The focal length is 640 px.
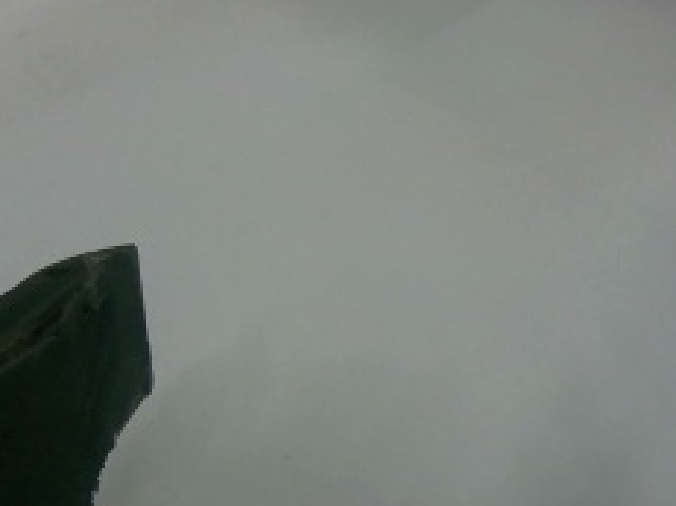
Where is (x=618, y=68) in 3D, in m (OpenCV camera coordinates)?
(0.127, -0.083, 0.275)

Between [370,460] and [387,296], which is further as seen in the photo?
[387,296]

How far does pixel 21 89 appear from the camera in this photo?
263 mm

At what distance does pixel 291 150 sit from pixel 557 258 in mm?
103

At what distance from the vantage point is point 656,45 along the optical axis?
29.0cm

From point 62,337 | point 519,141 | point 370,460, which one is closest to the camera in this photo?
point 62,337

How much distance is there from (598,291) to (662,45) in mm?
170

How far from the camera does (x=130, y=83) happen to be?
26.6 cm

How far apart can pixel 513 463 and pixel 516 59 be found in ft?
0.634

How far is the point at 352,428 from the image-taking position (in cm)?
15.9

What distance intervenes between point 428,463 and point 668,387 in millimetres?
70

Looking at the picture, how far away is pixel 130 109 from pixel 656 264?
0.200 meters

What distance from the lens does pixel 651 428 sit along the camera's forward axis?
15.6cm

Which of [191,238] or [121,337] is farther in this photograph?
[191,238]

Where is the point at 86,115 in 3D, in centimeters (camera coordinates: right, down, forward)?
(-9.5, -5.2, 25.1)

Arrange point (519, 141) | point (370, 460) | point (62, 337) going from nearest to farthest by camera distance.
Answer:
point (62, 337) → point (370, 460) → point (519, 141)

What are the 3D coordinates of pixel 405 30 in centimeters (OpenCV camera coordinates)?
(3.2, -10.5, 29.8)

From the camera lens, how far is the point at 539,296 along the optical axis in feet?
0.610

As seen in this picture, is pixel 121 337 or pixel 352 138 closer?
pixel 121 337

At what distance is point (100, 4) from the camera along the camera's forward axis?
12.35 inches

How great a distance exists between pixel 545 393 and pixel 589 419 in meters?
0.013

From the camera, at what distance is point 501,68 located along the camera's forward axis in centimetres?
27.5

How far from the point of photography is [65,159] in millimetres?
232
